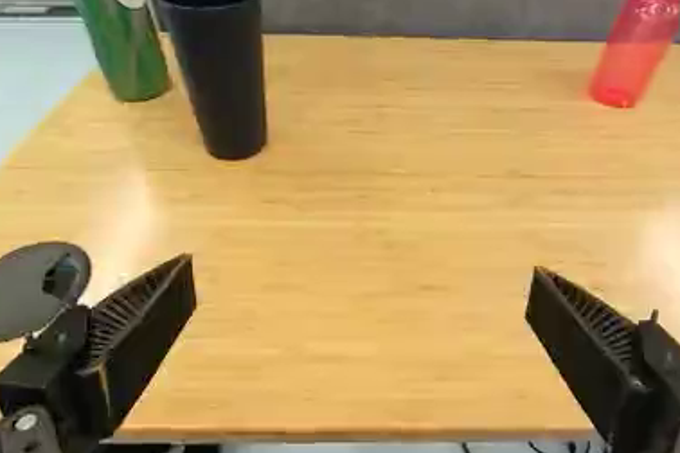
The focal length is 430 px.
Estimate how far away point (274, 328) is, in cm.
33.5
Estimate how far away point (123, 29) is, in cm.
49.9
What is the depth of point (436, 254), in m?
0.389
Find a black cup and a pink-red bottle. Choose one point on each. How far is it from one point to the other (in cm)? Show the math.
Black cup: pixel (209, 13), depth ~ 36.1 cm
Pink-red bottle: pixel (650, 18), depth ~ 50.5 cm
Offset across the image ~ 47.6 cm
Depth offset = 50.5 - 36.1 = 14.4 cm
Total distance = sqrt(offset across the image**2 + depth offset**2) = sqrt(47.6**2 + 14.4**2) = 49.7 cm
